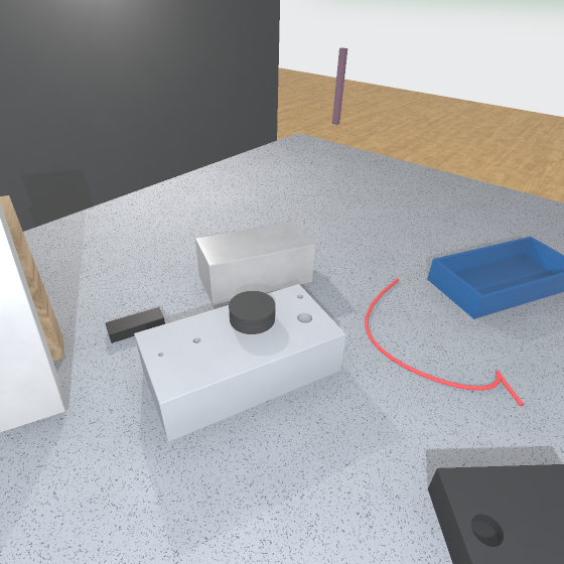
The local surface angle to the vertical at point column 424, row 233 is 90 deg.
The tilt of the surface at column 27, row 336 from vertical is 19 deg.
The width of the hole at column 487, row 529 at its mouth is 2.0 centimeters.
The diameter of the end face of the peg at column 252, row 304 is 4.4 centimeters.
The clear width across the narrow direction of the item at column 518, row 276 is 7.7 centimeters.
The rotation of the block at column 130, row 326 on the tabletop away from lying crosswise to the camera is 29 deg.
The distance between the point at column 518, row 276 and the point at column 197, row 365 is 44.2 centimeters.
